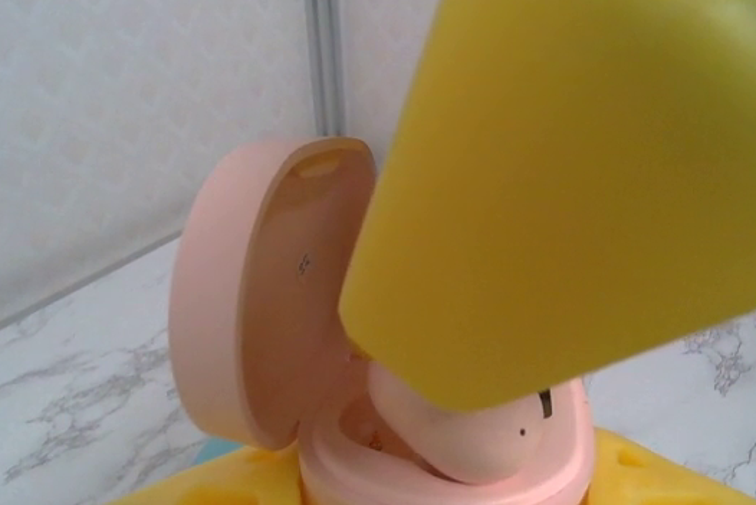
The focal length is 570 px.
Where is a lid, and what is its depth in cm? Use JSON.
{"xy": [250, 226], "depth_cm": 5.8}
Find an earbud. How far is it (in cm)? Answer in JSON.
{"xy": [483, 446], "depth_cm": 6.3}
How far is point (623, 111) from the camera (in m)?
0.03
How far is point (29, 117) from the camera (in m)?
0.52
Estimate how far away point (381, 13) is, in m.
0.77
